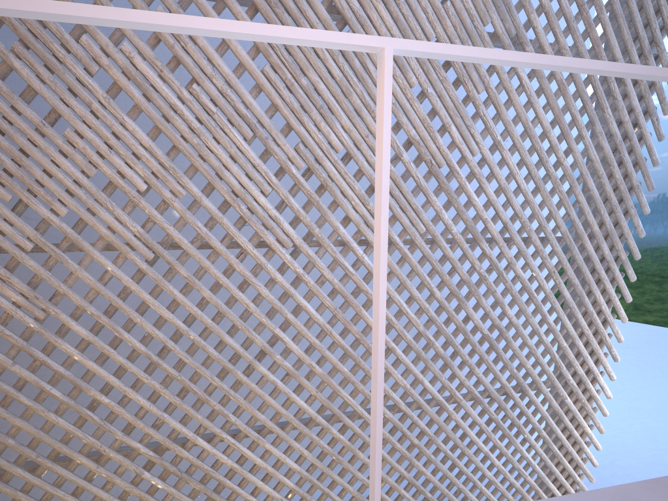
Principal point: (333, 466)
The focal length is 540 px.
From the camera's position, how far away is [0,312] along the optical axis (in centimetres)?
291

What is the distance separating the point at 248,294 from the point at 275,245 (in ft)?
4.22

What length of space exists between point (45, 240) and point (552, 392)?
2.59 meters

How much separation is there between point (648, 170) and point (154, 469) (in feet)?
10.7

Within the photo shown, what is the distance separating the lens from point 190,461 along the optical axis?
2.23 meters

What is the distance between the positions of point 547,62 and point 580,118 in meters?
2.45

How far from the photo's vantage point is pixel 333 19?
6.60ft

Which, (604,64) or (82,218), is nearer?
(604,64)

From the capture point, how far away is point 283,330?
226cm

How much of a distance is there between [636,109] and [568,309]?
3.09 feet

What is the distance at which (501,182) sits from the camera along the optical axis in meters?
2.40

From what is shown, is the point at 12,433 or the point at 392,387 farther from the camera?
the point at 392,387

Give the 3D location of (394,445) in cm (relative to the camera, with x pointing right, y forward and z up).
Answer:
(30, 266, 10)

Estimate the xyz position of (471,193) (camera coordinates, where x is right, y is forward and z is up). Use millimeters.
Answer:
(602, 2343, 1191)

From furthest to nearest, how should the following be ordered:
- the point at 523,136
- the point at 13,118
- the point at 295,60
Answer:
the point at 523,136 → the point at 295,60 → the point at 13,118

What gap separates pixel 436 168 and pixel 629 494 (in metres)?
1.97

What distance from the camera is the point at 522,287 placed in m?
2.74

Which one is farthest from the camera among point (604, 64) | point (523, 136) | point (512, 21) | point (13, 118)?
point (523, 136)

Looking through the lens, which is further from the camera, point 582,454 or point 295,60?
point 582,454

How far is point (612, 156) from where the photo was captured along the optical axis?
2.60 meters

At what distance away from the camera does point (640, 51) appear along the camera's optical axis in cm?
257

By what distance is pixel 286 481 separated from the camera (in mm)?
2461

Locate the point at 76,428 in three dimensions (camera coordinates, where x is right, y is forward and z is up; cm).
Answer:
(-96, 199, 14)
